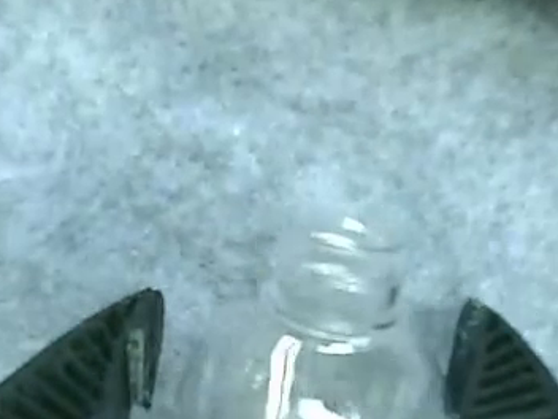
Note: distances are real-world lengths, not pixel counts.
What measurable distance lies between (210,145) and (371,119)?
0.025m

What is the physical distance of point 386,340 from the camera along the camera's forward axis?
119mm

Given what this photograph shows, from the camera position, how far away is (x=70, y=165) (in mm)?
111

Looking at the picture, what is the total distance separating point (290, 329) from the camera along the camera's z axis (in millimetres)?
121

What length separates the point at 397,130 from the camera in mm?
111

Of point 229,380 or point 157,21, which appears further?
point 229,380

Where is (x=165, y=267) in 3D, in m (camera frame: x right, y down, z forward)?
(-0.019, 0.010, 0.119)

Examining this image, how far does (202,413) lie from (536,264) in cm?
6.1

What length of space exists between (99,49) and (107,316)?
0.043m

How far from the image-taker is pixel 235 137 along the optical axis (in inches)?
4.34

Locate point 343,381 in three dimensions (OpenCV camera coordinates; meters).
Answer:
(0.011, 0.029, 0.122)

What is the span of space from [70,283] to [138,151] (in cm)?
2.7

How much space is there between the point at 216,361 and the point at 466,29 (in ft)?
0.220

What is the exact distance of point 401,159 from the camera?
11.3 centimetres

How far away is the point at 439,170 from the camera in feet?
0.373

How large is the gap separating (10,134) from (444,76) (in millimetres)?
67

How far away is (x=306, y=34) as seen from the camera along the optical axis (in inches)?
4.10

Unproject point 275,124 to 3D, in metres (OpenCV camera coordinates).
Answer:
(-0.001, -0.013, 0.110)

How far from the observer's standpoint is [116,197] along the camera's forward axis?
0.114m

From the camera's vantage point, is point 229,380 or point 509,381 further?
point 229,380

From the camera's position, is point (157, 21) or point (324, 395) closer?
point (157, 21)
